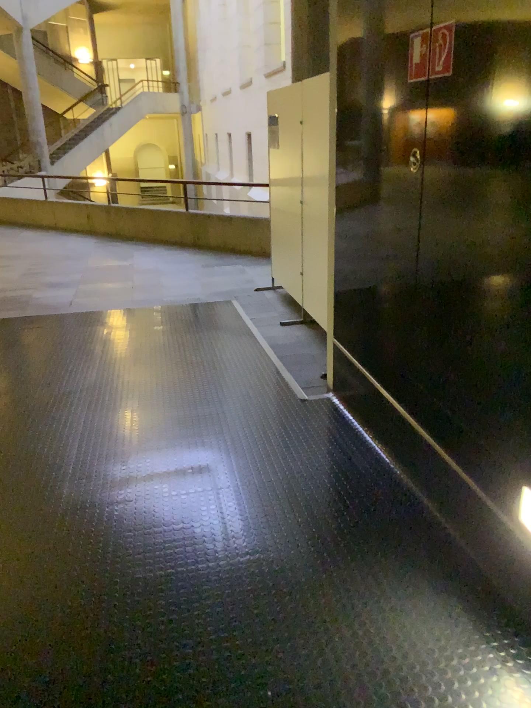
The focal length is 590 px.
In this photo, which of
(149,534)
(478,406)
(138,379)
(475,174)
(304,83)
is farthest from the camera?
(304,83)

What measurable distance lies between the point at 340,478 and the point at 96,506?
98 centimetres

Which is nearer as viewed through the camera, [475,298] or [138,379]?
[475,298]

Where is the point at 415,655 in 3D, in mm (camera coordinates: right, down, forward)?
(397, 815, 1545)

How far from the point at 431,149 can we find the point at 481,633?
146 centimetres

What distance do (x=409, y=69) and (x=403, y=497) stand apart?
5.07ft

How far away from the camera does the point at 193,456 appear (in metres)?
2.67

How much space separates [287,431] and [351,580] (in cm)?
112

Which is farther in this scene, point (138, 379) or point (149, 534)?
point (138, 379)

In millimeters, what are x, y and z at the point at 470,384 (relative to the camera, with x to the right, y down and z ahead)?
(649, 120, 1847)

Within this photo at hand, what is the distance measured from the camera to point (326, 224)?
173 inches

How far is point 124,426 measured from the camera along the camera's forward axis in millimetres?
3008

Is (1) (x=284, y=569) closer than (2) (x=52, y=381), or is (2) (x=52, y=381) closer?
(1) (x=284, y=569)

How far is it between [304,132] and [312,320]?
149 cm

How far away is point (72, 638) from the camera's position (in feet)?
5.42

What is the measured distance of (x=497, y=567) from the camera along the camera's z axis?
177 centimetres

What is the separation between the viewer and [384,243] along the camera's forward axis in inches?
91.3

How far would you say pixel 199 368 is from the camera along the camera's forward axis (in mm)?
3848

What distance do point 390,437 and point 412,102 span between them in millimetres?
1366

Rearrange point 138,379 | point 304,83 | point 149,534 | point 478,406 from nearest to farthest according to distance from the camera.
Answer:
point 478,406 → point 149,534 → point 138,379 → point 304,83

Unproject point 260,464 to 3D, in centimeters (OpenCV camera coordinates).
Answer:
(-2, 52, 257)

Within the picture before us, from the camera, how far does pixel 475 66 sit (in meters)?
1.62

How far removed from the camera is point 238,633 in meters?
1.64
